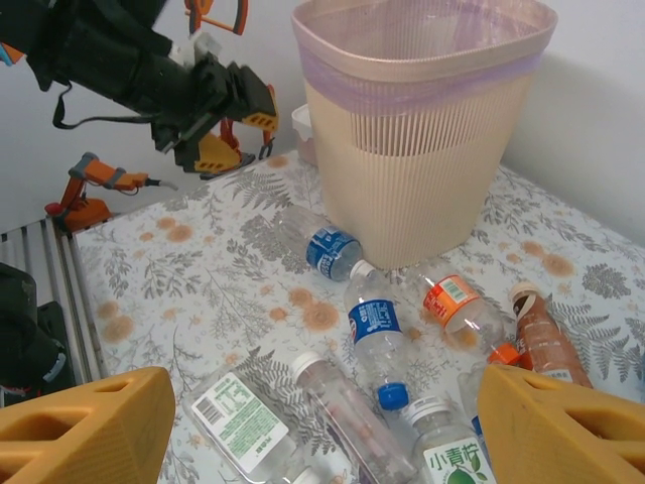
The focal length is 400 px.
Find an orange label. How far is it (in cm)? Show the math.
Location: (452, 300)
Edge pixels: (433, 313), (465, 282)
Size in pixels = sqrt((465 - 433)^2 + (313 - 282)^2) = 45 px
True size ≈ 5.2 cm
Distance = focal length * true size / size in pixels = 400 * 5.2 / 45 = 46.2 cm
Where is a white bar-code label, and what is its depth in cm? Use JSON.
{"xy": [237, 413], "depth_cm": 39.3}
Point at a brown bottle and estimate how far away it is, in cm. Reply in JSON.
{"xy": [538, 338], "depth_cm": 42.0}
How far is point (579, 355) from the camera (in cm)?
45.9
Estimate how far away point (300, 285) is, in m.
0.554
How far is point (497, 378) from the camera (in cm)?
8.5
